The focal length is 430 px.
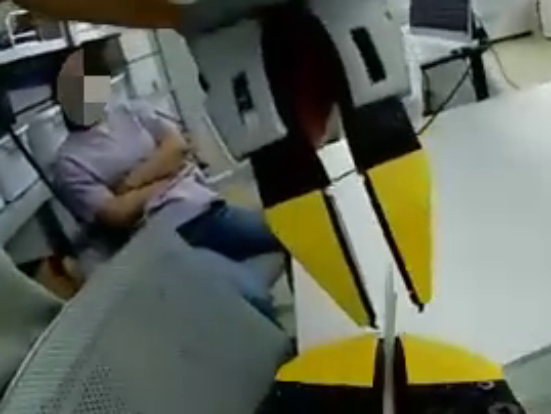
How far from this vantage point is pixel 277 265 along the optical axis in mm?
1123

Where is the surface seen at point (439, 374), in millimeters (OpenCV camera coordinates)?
(34, 39, 87)

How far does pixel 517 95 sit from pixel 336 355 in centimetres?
84.2

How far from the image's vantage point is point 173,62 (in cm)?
403.3

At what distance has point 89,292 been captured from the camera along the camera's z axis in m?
0.273

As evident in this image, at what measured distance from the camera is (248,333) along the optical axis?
1.176 ft

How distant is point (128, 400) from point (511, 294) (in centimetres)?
31.5

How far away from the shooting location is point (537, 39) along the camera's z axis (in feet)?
12.805

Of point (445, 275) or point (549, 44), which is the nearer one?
point (445, 275)

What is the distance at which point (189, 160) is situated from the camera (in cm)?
138.3

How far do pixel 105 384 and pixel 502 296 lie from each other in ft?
1.051

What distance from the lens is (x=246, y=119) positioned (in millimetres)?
154

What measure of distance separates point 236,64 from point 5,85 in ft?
7.365

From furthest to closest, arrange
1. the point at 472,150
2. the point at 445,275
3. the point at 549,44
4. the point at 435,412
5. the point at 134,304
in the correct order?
the point at 549,44
the point at 472,150
the point at 445,275
the point at 134,304
the point at 435,412

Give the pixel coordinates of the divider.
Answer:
(388, 320)

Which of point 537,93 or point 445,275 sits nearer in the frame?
point 445,275

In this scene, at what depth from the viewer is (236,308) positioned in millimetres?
364

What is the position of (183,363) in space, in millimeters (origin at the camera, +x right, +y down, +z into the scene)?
(-69, 112, 291)
